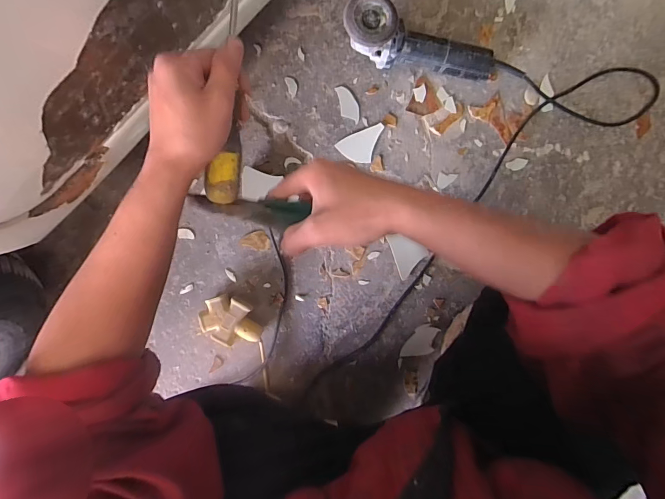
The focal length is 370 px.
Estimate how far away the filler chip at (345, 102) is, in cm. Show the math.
Edges: (346, 86), (355, 123)
True size ≈ 7.2 cm
Apparent size = sqrt((355 - 346)^2 + (123 - 86)^2) = 38 px
Depth = focal length * true size / apparent size = 370 * 7.2 / 38 = 70.1 cm
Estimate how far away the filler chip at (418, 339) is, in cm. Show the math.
Edges: (428, 324), (404, 357)
True size ≈ 8.0 cm
Apparent size = sqrt((428 - 404)^2 + (357 - 324)^2) = 41 px
Depth = focal length * true size / apparent size = 370 * 8.0 / 41 = 72.2 cm
